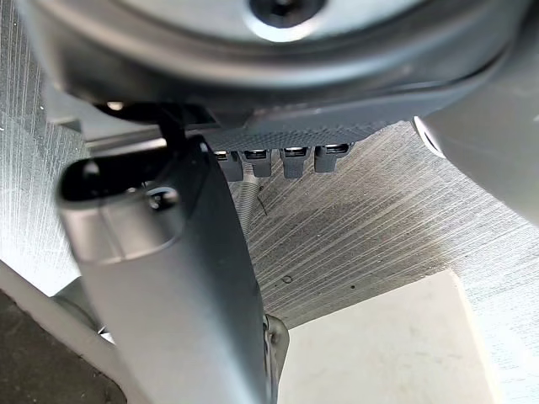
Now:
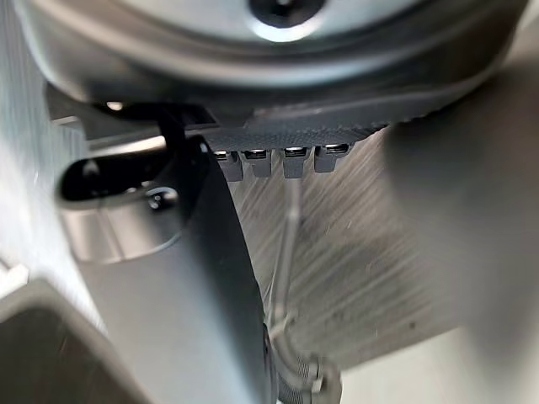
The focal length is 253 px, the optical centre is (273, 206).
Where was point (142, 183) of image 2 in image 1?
on the gripper
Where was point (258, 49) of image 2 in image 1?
on the gripper
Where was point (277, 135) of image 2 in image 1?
on the gripper
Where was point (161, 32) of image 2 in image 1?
on the gripper
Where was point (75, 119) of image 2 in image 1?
on the gripper
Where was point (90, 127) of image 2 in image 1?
on the gripper
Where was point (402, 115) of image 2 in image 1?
on the gripper
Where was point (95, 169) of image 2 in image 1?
on the gripper
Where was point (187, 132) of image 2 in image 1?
on the gripper
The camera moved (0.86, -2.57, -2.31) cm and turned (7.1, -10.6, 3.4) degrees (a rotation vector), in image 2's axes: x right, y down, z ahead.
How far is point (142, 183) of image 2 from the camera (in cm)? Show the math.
Same point in image 1: it moves with the camera, so can't triangulate
Depth ≈ 4.8 cm
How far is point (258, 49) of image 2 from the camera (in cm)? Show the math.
Same point in image 1: it moves with the camera, so can't triangulate
Depth ≈ 4.3 cm
